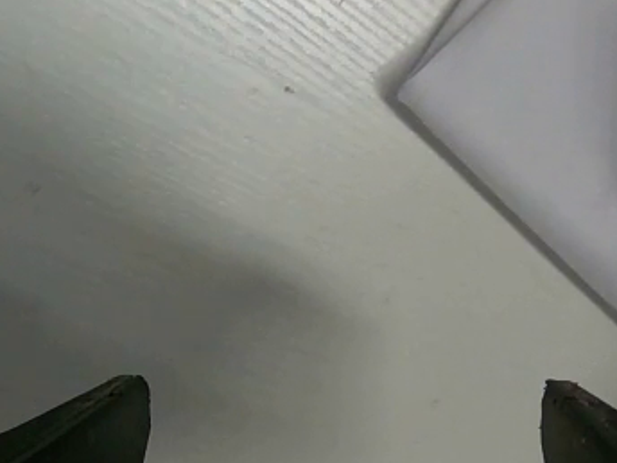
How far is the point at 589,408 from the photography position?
0.116m

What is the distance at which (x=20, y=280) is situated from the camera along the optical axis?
0.665 ft

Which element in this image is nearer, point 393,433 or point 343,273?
point 343,273

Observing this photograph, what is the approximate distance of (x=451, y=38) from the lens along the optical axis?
0.215m

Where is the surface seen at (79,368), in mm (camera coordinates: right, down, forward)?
(-69, 42, 214)

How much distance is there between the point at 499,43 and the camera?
22.0cm

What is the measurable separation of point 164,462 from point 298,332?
62 millimetres

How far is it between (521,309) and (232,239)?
0.110 metres

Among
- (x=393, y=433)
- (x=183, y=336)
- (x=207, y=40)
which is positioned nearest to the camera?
(x=207, y=40)

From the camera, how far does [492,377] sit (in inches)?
10.16

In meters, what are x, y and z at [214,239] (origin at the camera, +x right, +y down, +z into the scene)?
(-0.028, 0.003, 0.215)

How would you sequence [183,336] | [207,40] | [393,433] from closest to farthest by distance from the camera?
[207,40] < [183,336] < [393,433]

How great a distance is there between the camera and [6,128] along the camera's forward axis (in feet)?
0.631

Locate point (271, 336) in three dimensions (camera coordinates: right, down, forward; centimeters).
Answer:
(-1.2, 3.4, 22.8)

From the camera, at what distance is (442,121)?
215mm

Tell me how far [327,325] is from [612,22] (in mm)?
136

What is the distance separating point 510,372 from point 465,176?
8.0cm

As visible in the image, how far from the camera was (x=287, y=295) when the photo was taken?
226mm

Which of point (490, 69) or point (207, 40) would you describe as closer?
point (207, 40)

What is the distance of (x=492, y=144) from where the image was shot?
0.734 feet

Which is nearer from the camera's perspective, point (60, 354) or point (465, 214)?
point (60, 354)

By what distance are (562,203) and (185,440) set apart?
15.0 cm

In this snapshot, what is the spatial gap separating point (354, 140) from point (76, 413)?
12.6cm
